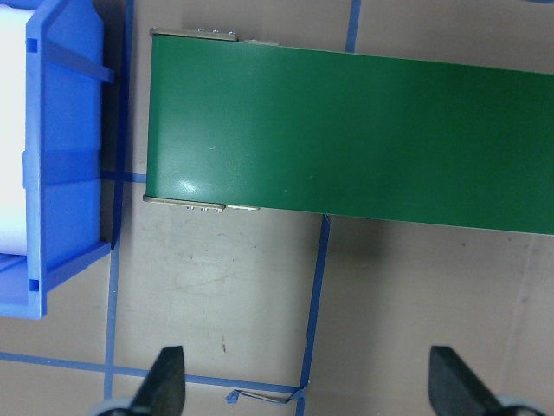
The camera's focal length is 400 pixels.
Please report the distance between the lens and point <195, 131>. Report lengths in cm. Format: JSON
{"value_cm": 38.0}
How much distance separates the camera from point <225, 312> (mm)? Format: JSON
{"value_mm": 479}
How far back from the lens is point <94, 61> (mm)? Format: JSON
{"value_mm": 409}
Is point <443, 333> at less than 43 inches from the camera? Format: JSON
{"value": true}
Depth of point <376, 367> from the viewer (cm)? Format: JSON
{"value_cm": 48.7}
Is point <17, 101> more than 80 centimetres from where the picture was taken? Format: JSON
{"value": false}
